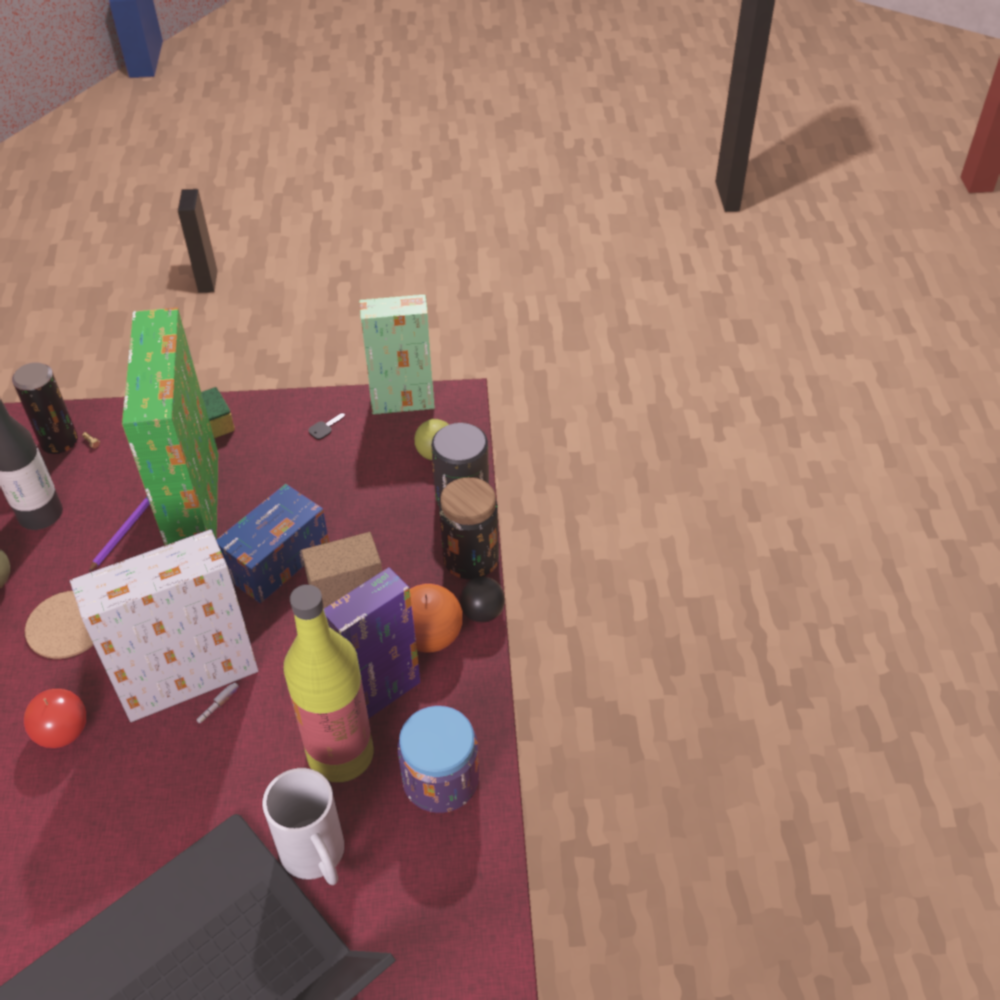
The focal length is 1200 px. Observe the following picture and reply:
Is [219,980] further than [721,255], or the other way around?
[721,255]

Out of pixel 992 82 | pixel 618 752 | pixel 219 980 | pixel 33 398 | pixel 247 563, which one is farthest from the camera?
pixel 992 82

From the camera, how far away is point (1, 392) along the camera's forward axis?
3048 millimetres

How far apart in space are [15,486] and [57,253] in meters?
2.104

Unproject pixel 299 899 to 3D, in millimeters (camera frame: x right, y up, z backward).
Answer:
(-210, -419, -1255)

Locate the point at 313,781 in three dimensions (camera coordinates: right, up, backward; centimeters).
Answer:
(-19.5, -29.5, -125.4)

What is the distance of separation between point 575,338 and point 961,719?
136.2 centimetres

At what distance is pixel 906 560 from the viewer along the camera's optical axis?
104.92 inches

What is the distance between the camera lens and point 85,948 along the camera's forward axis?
1.224 m

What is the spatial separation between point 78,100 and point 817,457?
270.1 centimetres

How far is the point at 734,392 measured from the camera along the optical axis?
3021 mm

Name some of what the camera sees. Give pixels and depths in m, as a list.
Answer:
- can (458,455): 1.536 m
- bottle (327,692): 1.217 m

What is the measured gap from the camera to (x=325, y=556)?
4.756ft

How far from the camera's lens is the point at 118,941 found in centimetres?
122.8

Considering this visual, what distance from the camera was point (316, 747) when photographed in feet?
4.275

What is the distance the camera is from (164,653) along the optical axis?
1351 mm

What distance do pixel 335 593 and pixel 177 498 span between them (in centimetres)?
22.6

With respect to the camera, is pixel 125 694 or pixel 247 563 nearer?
pixel 125 694
